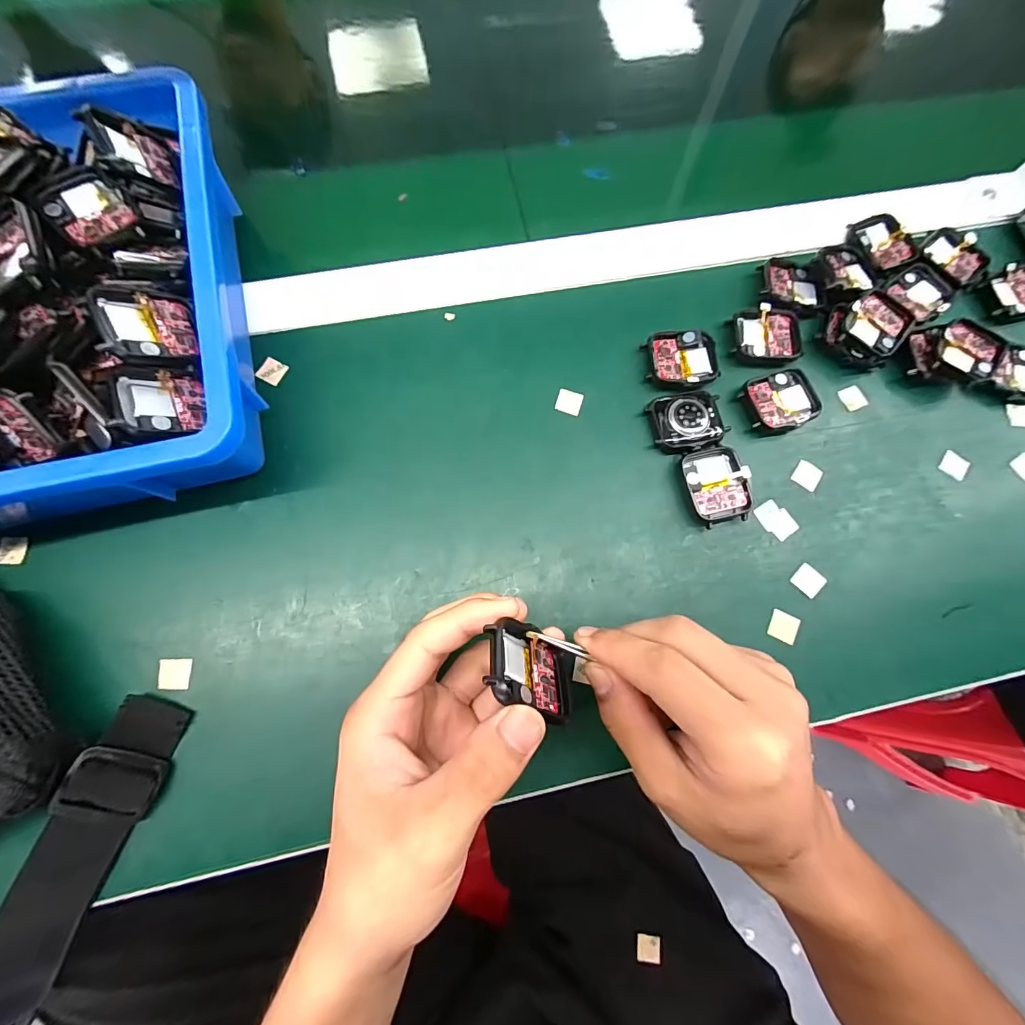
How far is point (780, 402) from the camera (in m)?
0.274
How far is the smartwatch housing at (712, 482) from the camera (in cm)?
26.4
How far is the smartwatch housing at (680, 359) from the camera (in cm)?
28.1
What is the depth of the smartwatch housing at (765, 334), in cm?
28.6
